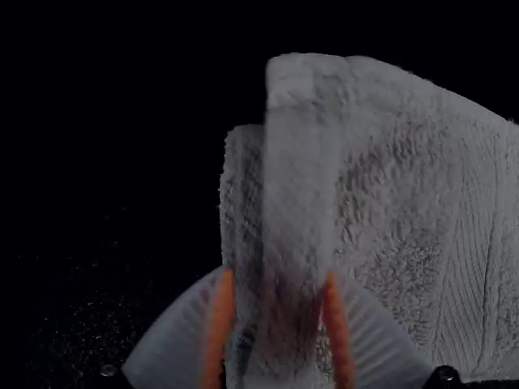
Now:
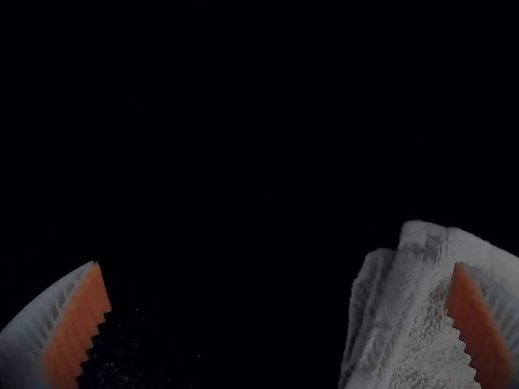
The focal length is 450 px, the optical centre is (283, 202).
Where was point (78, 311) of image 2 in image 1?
on the gripper
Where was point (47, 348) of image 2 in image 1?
on the gripper
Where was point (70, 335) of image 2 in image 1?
on the gripper
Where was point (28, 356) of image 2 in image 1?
on the gripper
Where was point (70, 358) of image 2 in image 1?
on the gripper
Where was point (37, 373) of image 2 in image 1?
on the gripper
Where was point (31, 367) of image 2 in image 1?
on the gripper
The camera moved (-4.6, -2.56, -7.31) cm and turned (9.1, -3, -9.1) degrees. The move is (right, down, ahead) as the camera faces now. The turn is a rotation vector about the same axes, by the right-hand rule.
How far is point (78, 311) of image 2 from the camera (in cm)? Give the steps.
In image 1: it moves with the camera, so can't triangulate
Depth by eye ~ 10.1 cm
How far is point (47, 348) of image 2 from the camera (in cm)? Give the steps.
In image 1: it moves with the camera, so can't triangulate
Depth by eye ~ 8.4 cm
